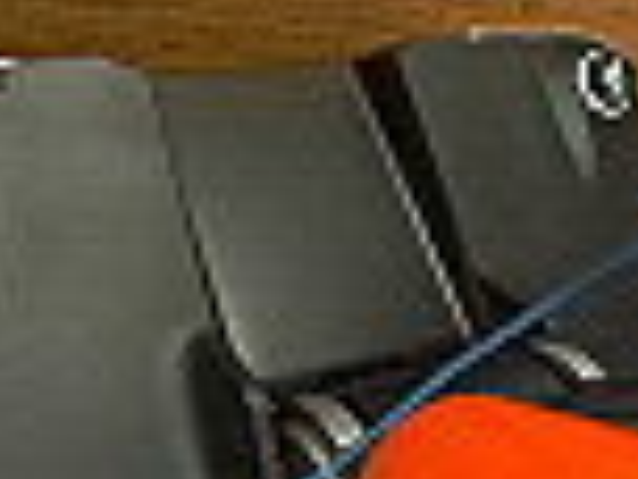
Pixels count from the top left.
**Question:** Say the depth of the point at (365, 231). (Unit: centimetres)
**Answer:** 55 centimetres or so.

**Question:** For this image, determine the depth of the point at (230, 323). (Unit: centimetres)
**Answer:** 48 centimetres.

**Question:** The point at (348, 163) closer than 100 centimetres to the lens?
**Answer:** Yes.

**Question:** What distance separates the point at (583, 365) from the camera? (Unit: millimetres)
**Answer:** About 417 millimetres from the camera.

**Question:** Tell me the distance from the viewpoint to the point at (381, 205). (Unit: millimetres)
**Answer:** Roughly 567 millimetres.

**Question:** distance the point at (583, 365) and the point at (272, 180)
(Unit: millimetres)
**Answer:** They're about 242 millimetres apart.

